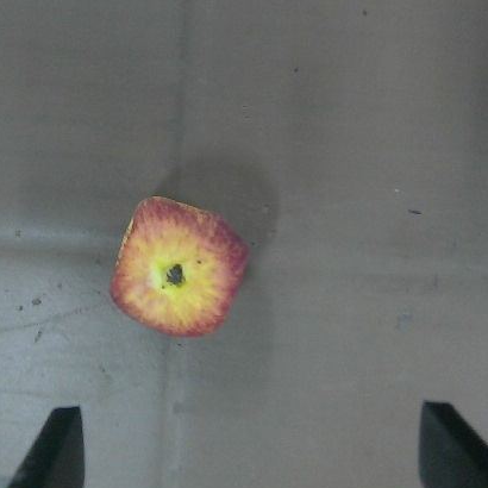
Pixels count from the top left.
[request] Please report the distance between the lens and the apple at [182, 260]. (in mm) A rough figure will do.
[reply] Approx. 247 mm
[request] Quick one: lateral offset from the jaws to the apple at [182, 260], in mm? A rough figure will do.
[reply] Left 24 mm
[request] Find how much the apple at [182, 260] is above or below the end effector axis, per the wrist camera. (in mm) A rough figure will do.
[reply] Up 31 mm
